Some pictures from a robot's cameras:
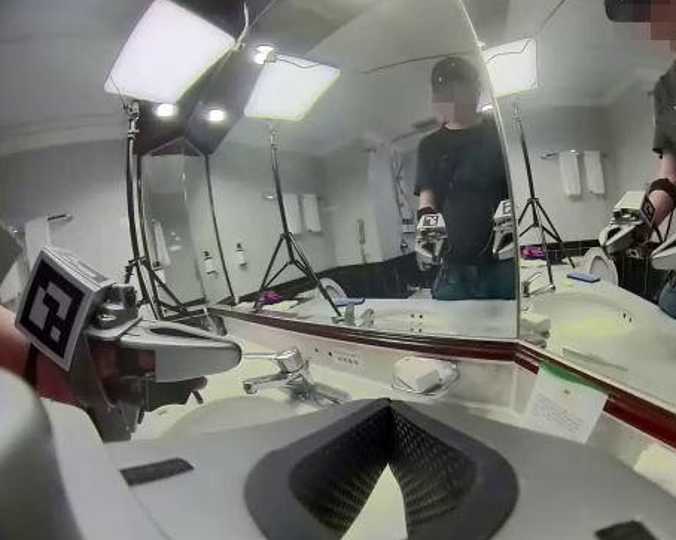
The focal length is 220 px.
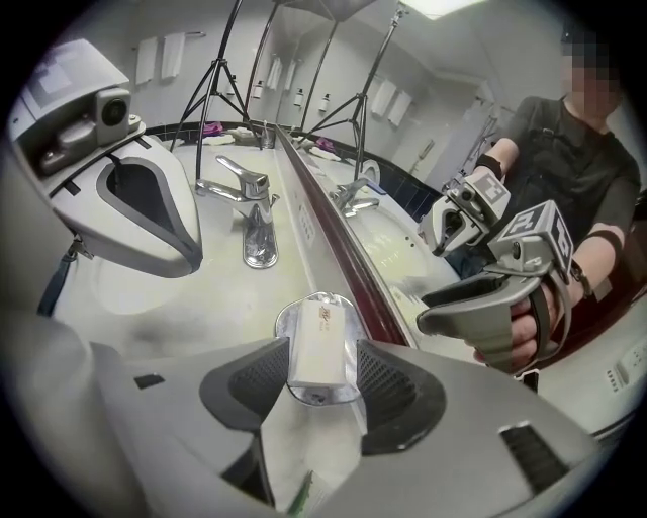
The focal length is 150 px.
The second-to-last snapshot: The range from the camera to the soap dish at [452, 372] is 30 centimetres.
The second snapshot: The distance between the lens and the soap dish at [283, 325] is 14 centimetres.
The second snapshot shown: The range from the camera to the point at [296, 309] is 15 centimetres.
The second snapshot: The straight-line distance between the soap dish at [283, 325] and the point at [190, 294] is 18 centimetres.
